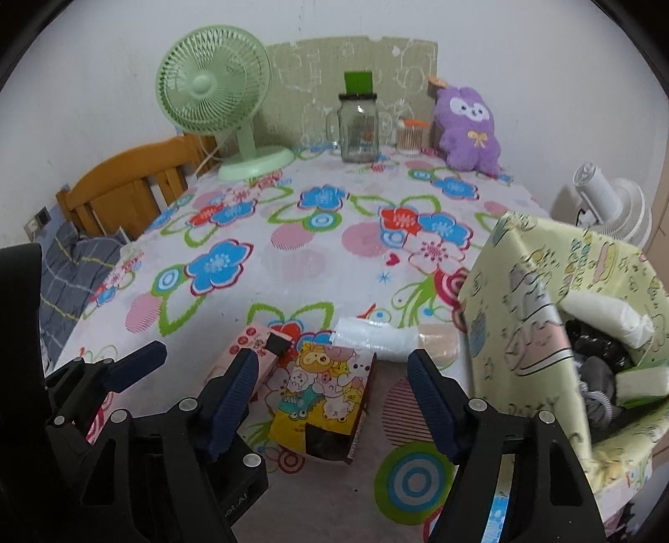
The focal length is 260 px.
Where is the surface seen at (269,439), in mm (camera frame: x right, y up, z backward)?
(-41, -100, -144)

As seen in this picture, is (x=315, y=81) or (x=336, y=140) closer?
(x=315, y=81)

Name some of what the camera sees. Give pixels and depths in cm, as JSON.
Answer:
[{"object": "yellow cartoon tissue pack", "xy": [324, 401], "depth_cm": 13.8}, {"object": "white roll", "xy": [376, 341], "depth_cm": 17.1}, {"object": "floral tablecloth", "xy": [292, 250], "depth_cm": 27.6}, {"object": "fabric storage bin", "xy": [522, 301], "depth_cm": 9.8}]

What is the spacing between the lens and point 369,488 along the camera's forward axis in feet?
0.39

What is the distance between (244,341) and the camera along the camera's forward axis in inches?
7.47

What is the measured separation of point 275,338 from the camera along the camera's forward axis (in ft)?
0.64

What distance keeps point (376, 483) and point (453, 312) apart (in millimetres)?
148

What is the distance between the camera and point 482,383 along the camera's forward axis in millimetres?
130

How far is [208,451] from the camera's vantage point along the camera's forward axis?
2.31 inches

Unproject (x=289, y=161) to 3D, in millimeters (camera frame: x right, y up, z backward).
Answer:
(-88, 260, -487)

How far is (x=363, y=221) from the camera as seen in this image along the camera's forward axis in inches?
12.03

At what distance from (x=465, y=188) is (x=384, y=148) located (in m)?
0.24

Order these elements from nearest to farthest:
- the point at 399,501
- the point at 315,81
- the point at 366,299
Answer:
the point at 399,501
the point at 366,299
the point at 315,81

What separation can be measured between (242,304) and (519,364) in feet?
0.71

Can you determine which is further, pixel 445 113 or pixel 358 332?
pixel 445 113

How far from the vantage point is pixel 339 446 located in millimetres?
121

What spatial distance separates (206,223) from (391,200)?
0.882 ft

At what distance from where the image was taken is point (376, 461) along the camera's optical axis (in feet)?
0.42
